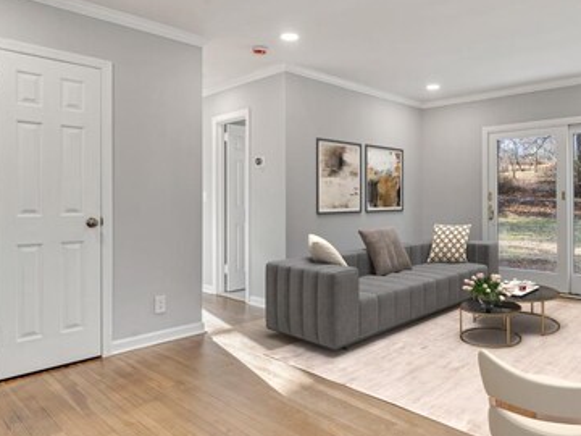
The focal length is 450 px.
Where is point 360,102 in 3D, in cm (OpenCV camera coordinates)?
(90, -145, 549)

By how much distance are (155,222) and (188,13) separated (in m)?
1.65

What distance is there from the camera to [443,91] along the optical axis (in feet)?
18.6

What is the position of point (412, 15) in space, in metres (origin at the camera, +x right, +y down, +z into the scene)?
(0.95, -1.57, 3.33)

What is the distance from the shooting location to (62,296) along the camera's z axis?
3.32 m

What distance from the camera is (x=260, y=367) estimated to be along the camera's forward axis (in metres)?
3.25

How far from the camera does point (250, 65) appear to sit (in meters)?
4.74

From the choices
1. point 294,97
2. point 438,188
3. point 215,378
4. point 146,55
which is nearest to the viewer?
point 215,378

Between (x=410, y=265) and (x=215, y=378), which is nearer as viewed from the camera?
(x=215, y=378)

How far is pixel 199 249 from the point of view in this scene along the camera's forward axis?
400cm

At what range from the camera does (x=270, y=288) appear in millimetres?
3872

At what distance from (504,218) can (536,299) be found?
7.36 ft

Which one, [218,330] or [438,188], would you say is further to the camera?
[438,188]

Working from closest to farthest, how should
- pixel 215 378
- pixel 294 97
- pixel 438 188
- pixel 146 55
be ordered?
pixel 215 378 < pixel 146 55 < pixel 294 97 < pixel 438 188

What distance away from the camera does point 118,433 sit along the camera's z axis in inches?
95.4

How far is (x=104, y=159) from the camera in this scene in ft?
11.3

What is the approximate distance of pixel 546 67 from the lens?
14.8 ft

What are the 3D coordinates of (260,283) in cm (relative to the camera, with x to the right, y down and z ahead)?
(-30, 71, 500)

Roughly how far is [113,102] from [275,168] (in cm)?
179

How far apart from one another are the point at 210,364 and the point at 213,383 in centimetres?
35

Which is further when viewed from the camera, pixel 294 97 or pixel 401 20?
pixel 294 97

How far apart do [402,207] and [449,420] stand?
3962 mm

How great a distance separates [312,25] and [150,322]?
274cm
